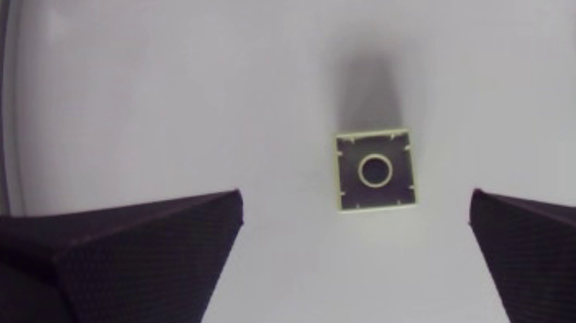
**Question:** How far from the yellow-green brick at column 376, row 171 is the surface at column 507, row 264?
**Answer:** 7.1 cm.

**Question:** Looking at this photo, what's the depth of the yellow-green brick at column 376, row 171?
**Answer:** 14.6 cm.

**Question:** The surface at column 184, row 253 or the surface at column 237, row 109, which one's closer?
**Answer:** The surface at column 184, row 253.

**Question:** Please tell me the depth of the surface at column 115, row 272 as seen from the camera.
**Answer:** 6.3 cm.

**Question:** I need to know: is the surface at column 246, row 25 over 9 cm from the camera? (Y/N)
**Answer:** Y.

